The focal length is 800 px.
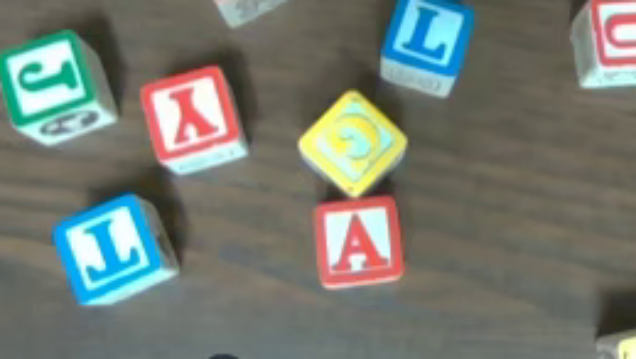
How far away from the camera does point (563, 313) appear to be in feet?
1.033

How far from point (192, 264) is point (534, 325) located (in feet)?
0.448

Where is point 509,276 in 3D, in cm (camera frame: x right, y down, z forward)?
(7.8, 3.9, 31.8)

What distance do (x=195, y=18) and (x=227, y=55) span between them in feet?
0.069

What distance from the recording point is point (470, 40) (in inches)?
13.16

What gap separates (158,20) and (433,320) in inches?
6.56

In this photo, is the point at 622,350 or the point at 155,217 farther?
the point at 155,217

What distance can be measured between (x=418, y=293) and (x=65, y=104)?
5.90 inches

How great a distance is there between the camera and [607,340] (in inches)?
11.99

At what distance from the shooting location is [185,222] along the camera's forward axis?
0.329 meters

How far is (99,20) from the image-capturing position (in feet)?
1.129

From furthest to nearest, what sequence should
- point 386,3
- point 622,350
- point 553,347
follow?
1. point 386,3
2. point 553,347
3. point 622,350

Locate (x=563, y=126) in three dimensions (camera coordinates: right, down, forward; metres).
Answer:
(0.104, -0.022, 0.326)

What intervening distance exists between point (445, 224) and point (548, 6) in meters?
0.106

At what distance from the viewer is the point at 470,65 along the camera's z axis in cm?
33.3

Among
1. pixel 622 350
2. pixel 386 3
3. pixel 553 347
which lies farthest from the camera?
pixel 386 3

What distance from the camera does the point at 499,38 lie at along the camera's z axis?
0.334 metres

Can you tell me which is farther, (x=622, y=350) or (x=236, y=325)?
(x=236, y=325)

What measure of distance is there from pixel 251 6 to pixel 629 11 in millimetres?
153

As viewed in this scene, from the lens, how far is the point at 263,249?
1.069ft

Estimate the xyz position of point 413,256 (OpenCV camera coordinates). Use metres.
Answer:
(0.039, 0.031, 0.322)

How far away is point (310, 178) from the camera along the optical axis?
12.96 inches

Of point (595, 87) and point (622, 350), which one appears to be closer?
point (622, 350)
